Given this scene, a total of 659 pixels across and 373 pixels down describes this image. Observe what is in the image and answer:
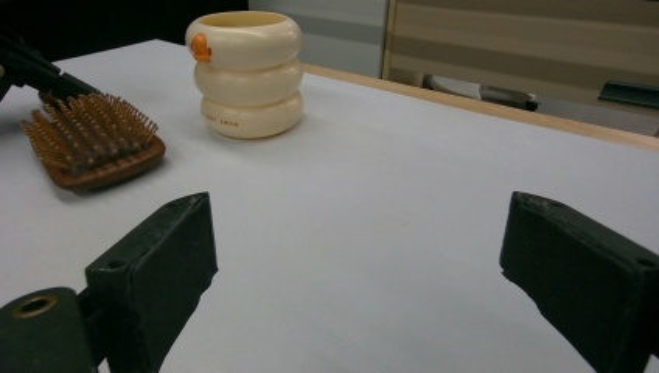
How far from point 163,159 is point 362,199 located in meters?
0.178

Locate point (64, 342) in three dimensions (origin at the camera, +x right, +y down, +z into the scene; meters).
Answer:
(-0.038, 0.023, 0.048)

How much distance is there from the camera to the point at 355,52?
150.3cm

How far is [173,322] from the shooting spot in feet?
0.232

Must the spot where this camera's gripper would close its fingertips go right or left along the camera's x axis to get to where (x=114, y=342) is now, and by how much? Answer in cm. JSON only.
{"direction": "left", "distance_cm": 4.8}

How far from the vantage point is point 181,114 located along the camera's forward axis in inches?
14.65

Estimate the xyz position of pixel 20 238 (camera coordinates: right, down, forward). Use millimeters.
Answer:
(-197, 34, 215)

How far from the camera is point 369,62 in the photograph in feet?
4.920

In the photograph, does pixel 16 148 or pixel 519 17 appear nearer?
pixel 16 148

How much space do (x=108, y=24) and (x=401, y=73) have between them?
121.0 cm

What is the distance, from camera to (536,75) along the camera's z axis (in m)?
1.222

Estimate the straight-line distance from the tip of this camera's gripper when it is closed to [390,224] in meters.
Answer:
0.124

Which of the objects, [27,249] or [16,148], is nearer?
[27,249]

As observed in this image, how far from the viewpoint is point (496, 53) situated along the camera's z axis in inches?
49.38

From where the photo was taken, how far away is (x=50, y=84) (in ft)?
1.054

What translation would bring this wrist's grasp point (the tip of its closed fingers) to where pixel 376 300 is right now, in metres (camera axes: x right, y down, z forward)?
(0.017, 0.055, 0.069)

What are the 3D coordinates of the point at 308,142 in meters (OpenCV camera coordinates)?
(-0.019, -0.042, 0.324)

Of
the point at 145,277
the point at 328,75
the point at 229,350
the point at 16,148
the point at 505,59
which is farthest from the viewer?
the point at 505,59

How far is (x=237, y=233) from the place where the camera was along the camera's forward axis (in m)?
0.221

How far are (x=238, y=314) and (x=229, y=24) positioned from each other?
275mm

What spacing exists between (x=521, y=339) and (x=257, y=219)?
16.7 centimetres

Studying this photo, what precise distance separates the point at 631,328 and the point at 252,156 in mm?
273

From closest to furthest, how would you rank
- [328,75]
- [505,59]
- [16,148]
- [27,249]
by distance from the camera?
1. [27,249]
2. [16,148]
3. [328,75]
4. [505,59]

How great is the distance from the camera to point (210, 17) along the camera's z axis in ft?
1.029

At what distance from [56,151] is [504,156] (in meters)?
0.366

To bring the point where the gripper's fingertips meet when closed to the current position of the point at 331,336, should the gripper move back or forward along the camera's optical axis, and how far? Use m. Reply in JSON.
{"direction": "forward", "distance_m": 0.052}
